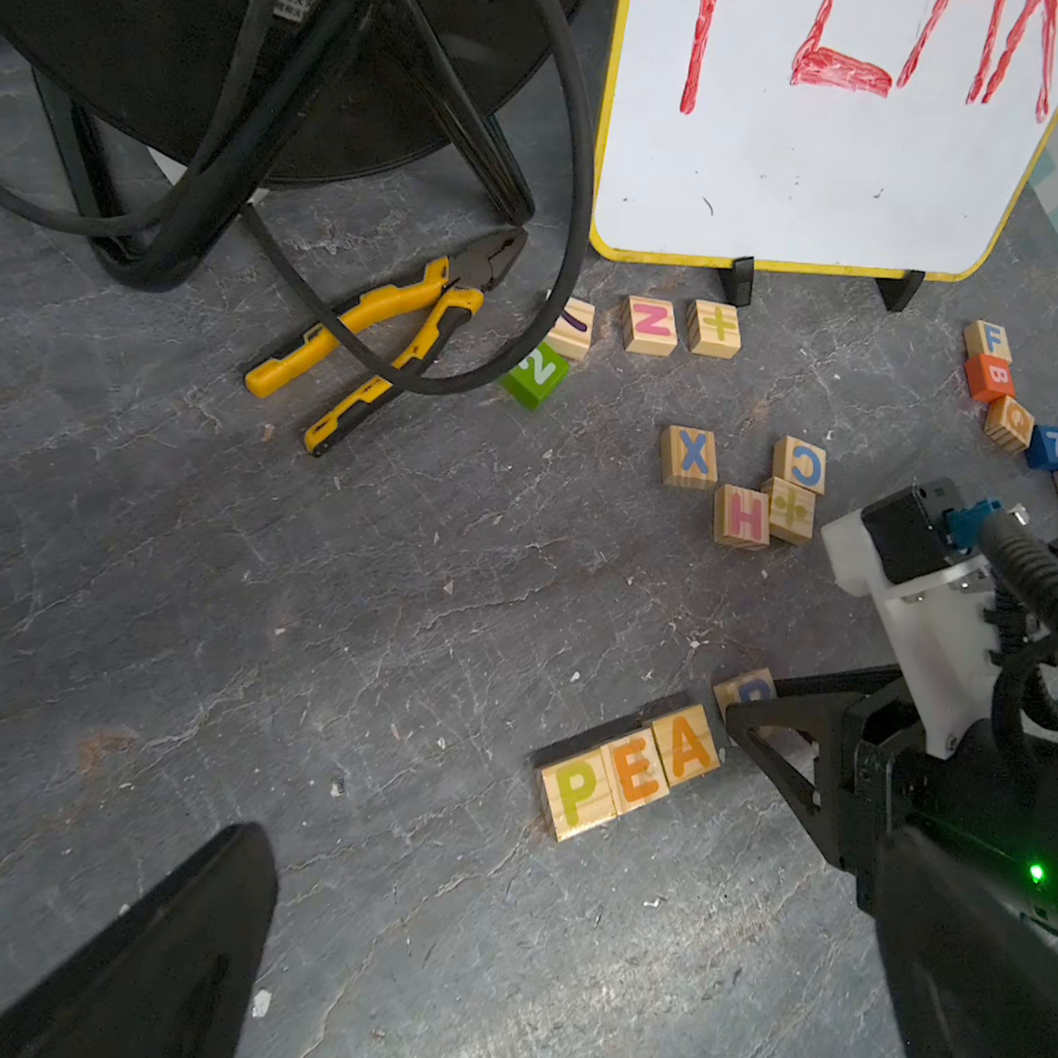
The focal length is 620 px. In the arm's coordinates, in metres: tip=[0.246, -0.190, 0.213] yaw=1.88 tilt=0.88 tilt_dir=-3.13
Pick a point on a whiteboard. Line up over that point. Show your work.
Whiteboard: at (825, 164)
Where the gripper would land: (419, 801)
Offset right in the picture ≈ 0.212 m
Offset up in the picture ≈ 0.339 m
Picture right, in the arm's axes = (cos(yaw), sin(yaw)) = (cos(1.88), sin(1.88)) = (-0.304, 0.953)
Picture up, in the arm's axes = (-sin(yaw), cos(yaw)) = (-0.953, -0.304)
Move = offset right · picture right + offset up · picture up = 0.212 · (-0.304, 0.953) + 0.339 · (-0.953, -0.304) = (-0.388, 0.099) m
Goal = tip + move = (0.246, -0.190) + (-0.388, 0.099) = (-0.142, -0.091) m
Distance to move = √((-0.388)² + 0.099²) = 0.400 m
Lined up already (within 0.02 m)? 0.400 ≥ 0.02, so no
